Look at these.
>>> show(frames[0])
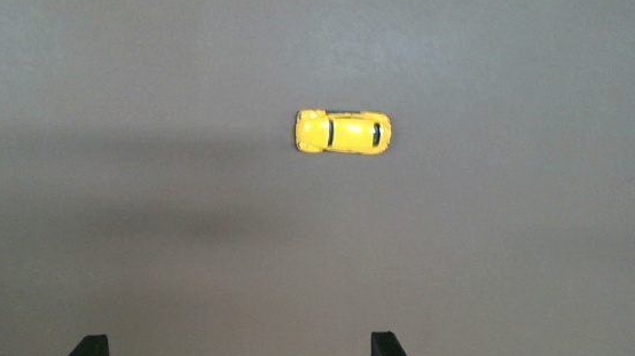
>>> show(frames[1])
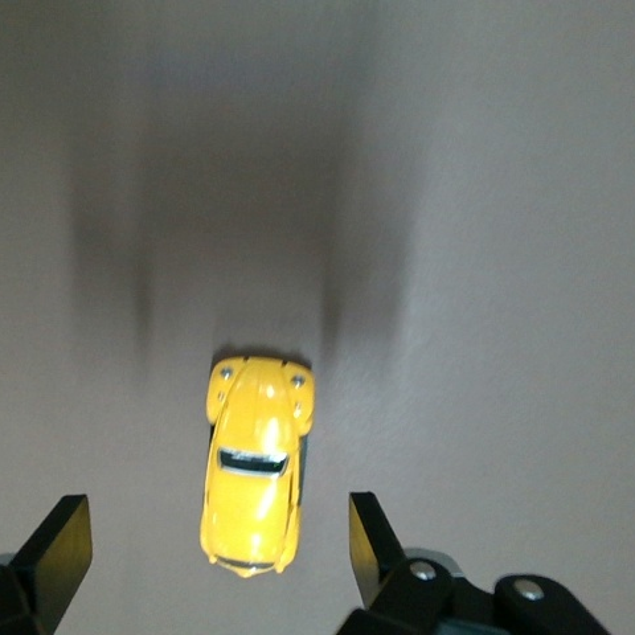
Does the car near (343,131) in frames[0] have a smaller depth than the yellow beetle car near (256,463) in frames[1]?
No
